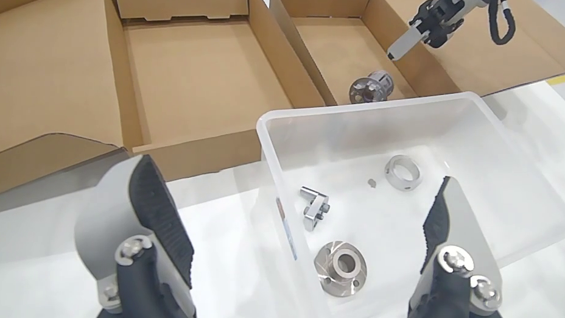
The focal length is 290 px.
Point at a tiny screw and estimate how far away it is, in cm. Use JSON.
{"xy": [371, 183], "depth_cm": 38.2}
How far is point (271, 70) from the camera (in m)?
0.46
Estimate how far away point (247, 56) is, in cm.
46.6
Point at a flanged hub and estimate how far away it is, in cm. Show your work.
Pixel: (340, 266)
Endpoints: (331, 241), (351, 295)
Size in pixels = √((351 − 331)² + (295 − 241)²) = 58 px
True size ≈ 5.7 cm
Depth = focal length × true size ÷ size in pixels = 290 × 5.7 ÷ 58 = 28.5 cm
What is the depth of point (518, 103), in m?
0.55
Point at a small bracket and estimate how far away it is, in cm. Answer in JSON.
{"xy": [313, 208], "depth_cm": 33.3}
